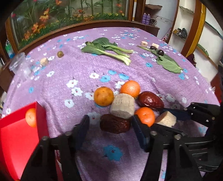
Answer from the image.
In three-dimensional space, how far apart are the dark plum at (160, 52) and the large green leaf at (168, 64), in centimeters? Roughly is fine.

6

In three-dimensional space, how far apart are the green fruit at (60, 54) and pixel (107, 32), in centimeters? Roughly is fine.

31

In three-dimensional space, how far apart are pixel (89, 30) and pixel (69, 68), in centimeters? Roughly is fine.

40

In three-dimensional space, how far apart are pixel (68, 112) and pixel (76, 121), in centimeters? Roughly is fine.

2

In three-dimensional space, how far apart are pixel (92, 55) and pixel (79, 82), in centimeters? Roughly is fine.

11

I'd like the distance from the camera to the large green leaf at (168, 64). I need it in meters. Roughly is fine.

0.23

